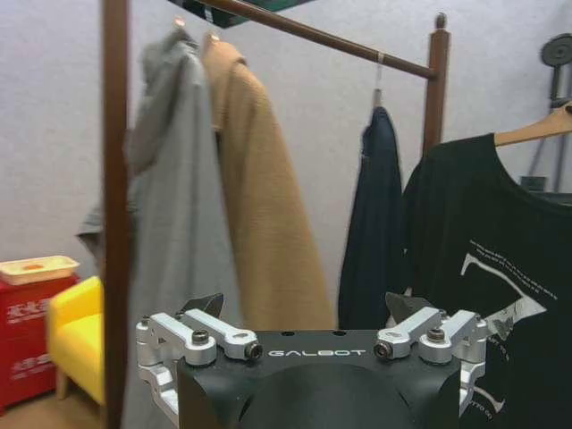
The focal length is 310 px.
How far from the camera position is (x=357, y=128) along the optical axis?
1448mm

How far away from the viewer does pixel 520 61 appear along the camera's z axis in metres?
1.11

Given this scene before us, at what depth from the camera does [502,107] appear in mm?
1142

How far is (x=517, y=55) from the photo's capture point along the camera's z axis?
3.653 ft

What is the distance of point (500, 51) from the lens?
1142 millimetres

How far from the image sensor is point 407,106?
1310mm
